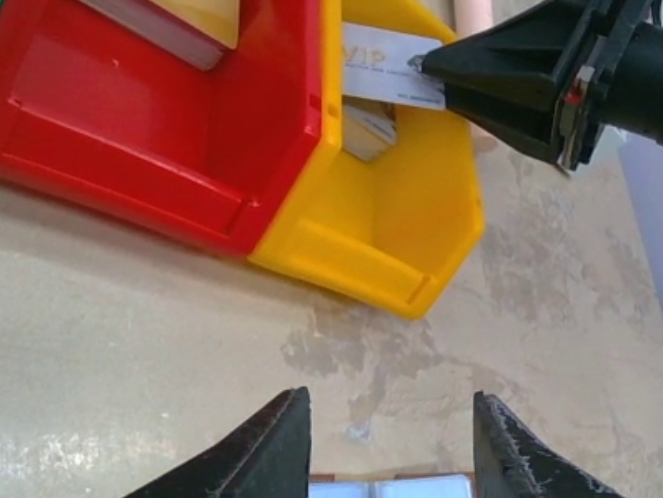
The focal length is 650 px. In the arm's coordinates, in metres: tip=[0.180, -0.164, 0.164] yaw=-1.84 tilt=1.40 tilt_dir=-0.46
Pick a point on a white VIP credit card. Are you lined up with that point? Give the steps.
White VIP credit card: pixel (378, 72)
Going straight down, the gripper lands at: (91, 492)
Offset right in the picture ≈ 0.082 m
Offset up in the picture ≈ 0.235 m
Picture right, in the arm's axes = (cos(yaw), sin(yaw)) = (cos(-1.84), sin(-1.84)) = (-0.266, -0.964)
Picture up, in the arm's axes = (-sin(yaw), cos(yaw)) = (0.964, -0.266)
Move = offset right × picture right + offset up × picture up = 0.082 × (-0.266, -0.964) + 0.235 × (0.964, -0.266) = (0.205, -0.142) m
New position = tip + move = (0.180, -0.164) + (0.205, -0.142) = (0.385, -0.306) m
Distance to move = √(0.205² + (-0.142)²) = 0.249 m
Lined up (within 0.02 m)? 0.249 ≥ 0.02, so no
